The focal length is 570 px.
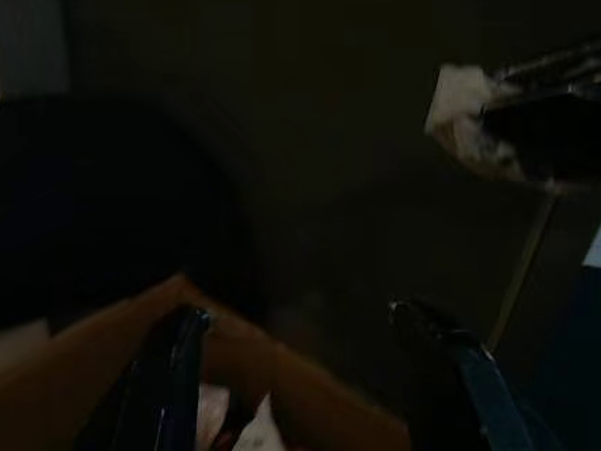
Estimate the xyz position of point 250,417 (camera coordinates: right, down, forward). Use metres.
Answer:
(-0.036, 0.140, 0.408)

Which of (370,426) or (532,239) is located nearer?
(370,426)

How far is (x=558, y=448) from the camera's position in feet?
0.23

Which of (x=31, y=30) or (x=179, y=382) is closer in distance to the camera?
(x=179, y=382)

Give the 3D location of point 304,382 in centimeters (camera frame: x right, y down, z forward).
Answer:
(0.3, 11.7, 42.1)

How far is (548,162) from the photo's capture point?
0.15 metres

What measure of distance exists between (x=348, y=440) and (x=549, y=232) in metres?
0.30

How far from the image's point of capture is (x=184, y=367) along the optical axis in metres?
0.09

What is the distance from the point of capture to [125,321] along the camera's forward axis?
0.45m

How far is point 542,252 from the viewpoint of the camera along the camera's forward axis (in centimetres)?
58.7

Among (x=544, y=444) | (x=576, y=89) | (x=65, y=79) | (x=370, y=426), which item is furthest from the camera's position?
(x=65, y=79)

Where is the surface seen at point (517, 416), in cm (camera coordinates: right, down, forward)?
(2.8, 2.4, 7.4)

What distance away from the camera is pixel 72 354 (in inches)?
16.12

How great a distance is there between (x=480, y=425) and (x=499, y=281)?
57.1 cm

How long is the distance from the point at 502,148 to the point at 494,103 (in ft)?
0.06

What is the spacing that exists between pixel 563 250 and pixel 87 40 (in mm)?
508

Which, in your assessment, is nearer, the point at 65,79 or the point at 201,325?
the point at 201,325

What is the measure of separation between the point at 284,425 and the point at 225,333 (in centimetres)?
8.5

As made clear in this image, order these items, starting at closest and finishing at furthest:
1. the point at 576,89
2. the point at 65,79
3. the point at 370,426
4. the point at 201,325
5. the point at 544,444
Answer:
the point at 544,444 → the point at 201,325 → the point at 576,89 → the point at 370,426 → the point at 65,79

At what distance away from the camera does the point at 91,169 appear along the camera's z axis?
1.461 ft

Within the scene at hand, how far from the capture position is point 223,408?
383 millimetres

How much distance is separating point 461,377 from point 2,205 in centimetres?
41.0

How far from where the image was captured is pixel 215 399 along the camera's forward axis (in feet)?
1.25
